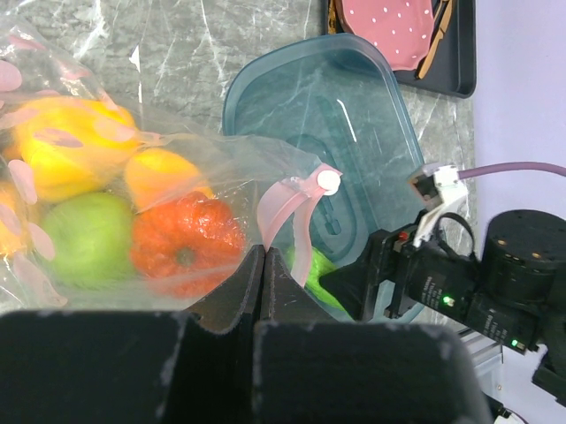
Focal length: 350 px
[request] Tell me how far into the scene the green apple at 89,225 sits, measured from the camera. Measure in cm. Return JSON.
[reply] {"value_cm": 25.3}
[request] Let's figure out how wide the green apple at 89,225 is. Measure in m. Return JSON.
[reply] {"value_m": 0.054}
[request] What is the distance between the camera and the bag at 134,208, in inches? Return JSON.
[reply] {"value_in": 10.4}
